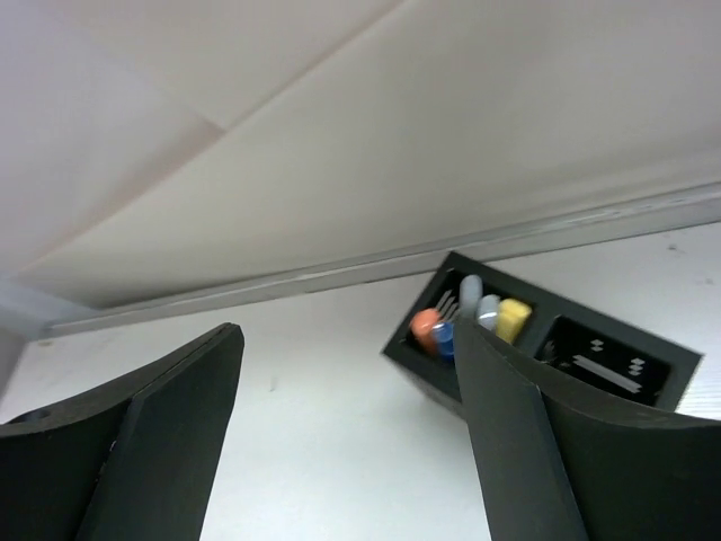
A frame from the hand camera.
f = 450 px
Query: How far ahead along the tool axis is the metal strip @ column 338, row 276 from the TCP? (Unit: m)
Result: The forward offset of the metal strip @ column 338, row 276 from the gripper's fingertips along the gripper's axis is 0.295 m.
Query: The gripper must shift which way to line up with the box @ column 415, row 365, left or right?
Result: From the hand's current position, the box @ column 415, row 365 is to the right.
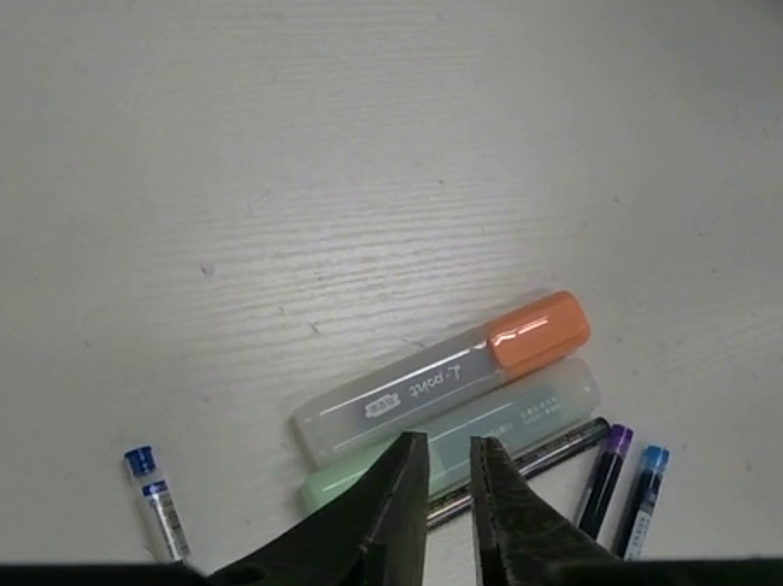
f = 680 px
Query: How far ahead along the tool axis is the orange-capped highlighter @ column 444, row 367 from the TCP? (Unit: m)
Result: The forward offset of the orange-capped highlighter @ column 444, row 367 from the gripper's fingertips along the gripper's axis is 0.075 m.
